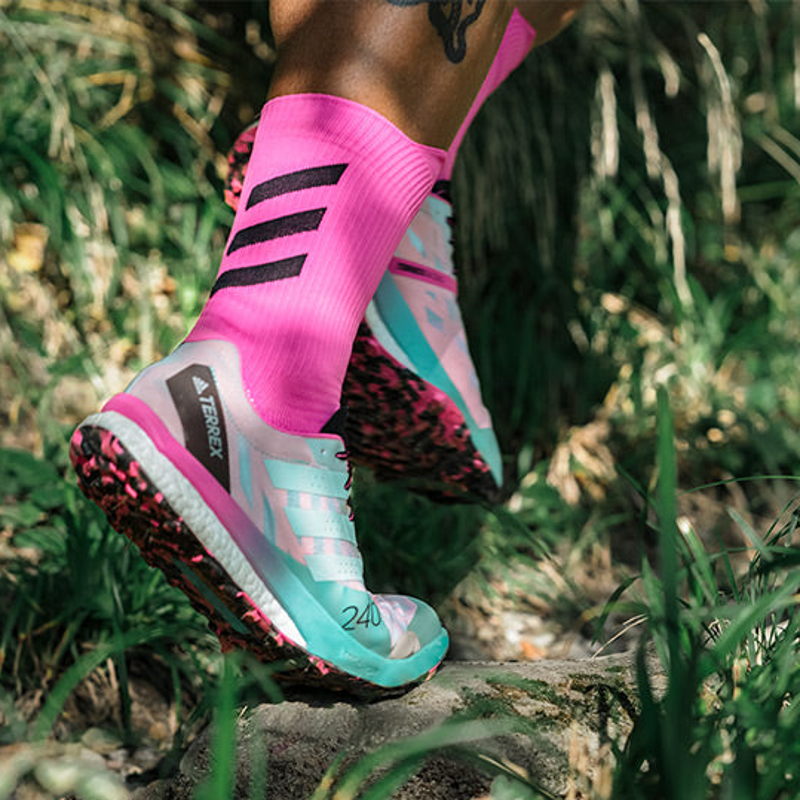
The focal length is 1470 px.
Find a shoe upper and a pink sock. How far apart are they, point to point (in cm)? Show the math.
Shoe upper: pixel (275, 497), depth ~ 90.8 cm
Pink sock: pixel (312, 248), depth ~ 90.7 cm
Difference in the image plane ~ 15.5 cm
Depth difference = 90.8 - 90.7 = 0.1 cm
Total distance = sqrt(difference in the image plane**2 + depth difference**2) = sqrt(15.5**2 + 0.1**2) = 15.5 cm
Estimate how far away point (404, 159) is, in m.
0.915
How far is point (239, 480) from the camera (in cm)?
88.8
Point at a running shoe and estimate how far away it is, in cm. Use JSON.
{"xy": [413, 365], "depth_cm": 108.8}
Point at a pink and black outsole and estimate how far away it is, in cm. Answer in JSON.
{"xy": [189, 551], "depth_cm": 86.7}
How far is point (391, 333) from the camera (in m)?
1.087
